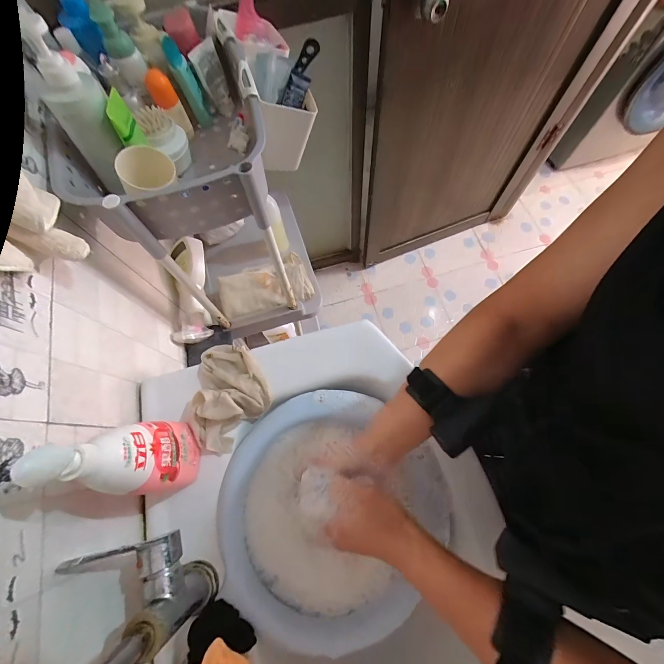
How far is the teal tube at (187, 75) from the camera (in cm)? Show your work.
Edge pixels: (163, 35), (209, 126)
Real span ≈ 17.9 cm
Span in pixels = √((209 - 163)² + (126 - 35)²) = 102 px
Focal length ≈ 310 px
Depth = focal length · real span / span in pixels = 310 · 17.9 / 102 = 54.4 cm
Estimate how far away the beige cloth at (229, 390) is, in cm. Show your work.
Edge pixels: (227, 344), (227, 453)
Real span ≈ 16.2 cm
Span in pixels = 453 - 344 = 109 px
Depth = focal length · real span / span in pixels = 310 · 16.2 / 109 = 46.1 cm
